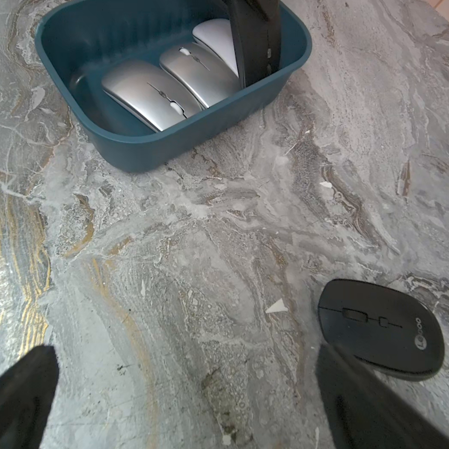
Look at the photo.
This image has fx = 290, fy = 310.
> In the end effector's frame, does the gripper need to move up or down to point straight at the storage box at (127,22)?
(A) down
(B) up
(B) up
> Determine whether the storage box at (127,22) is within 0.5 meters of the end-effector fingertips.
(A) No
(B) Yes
(B) Yes
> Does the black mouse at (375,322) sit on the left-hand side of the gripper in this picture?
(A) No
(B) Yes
(A) No
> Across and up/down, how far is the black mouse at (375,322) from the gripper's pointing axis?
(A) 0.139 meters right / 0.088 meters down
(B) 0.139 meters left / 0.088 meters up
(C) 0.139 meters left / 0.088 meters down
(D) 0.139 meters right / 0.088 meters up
(A) 0.139 meters right / 0.088 meters down
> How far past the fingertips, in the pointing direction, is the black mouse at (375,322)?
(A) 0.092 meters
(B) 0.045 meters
(A) 0.092 meters
